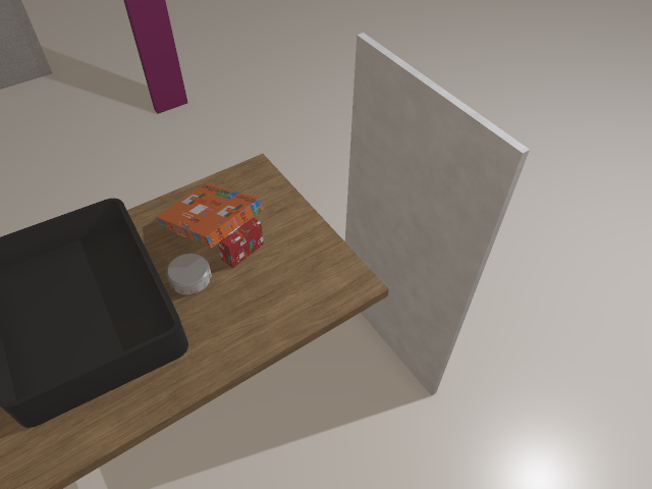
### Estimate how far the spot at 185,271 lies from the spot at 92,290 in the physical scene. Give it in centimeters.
19.1

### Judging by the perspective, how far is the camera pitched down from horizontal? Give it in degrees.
50

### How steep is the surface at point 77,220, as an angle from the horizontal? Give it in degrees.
90

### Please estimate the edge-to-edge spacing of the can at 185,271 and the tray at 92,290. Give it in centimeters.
1.5

